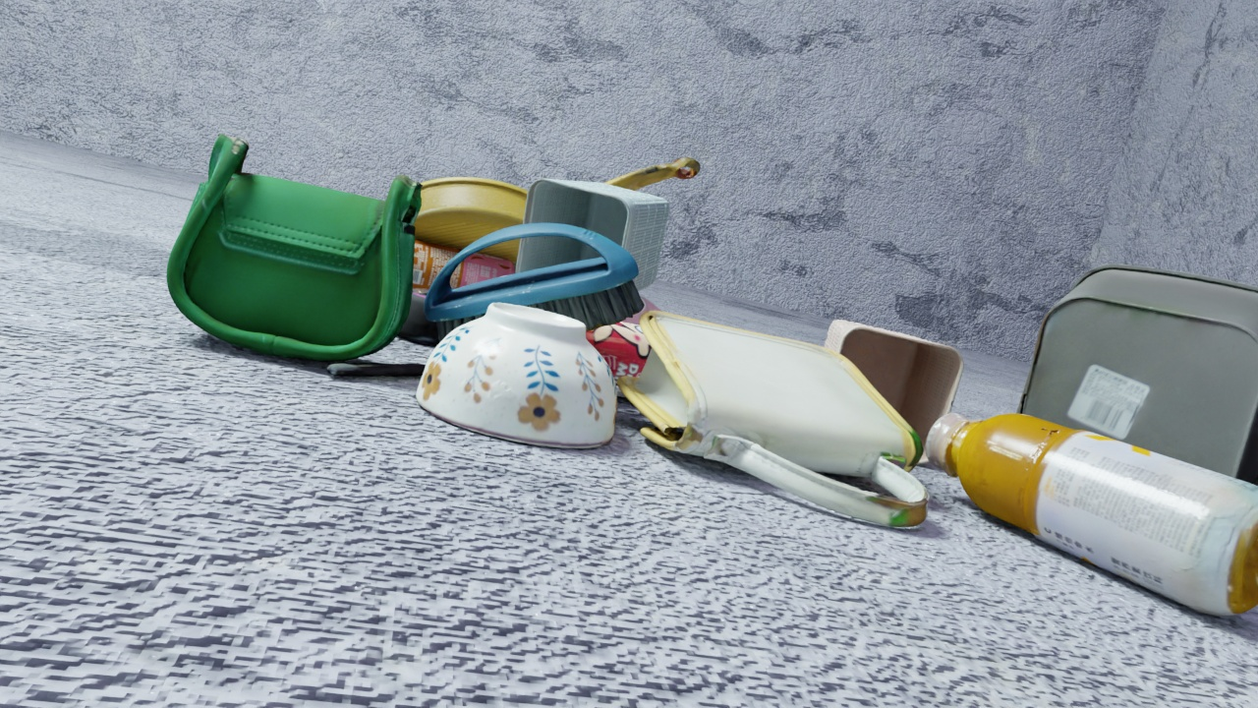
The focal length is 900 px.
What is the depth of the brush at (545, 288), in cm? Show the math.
Edges: (428, 288), (637, 274)
Physical size across the line of sight ≈ 13.2 cm
Size in pixels = √((637 - 428)² + (288 - 274)²) = 209 px
Distance from the camera = focal length · physical size / size in pixels = 900 · 13.2 / 209 = 56.8 cm
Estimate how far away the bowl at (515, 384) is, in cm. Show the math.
Edges: (415, 394), (616, 394)
Physical size across the line of sight ≈ 11.3 cm
Size in pixels = 616 - 415 = 201 px
Distance from the camera = focal length · physical size / size in pixels = 900 · 11.3 / 201 = 50.6 cm
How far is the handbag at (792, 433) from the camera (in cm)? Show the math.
Edges: (617, 378), (928, 498)
Physical size across the line of sight ≈ 19.6 cm
Size in pixels = √((928 - 617)² + (498 - 378)²) = 333 px
Distance from the camera = focal length · physical size / size in pixels = 900 · 19.6 / 333 = 53.0 cm
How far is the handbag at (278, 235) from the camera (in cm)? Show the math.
Edges: (175, 240), (411, 293)
Physical size across the line of sight ≈ 14.3 cm
Size in pixels = √((411 - 175)² + (293 - 240)²) = 242 px
Distance from the camera = focal length · physical size / size in pixels = 900 · 14.3 / 242 = 53.2 cm
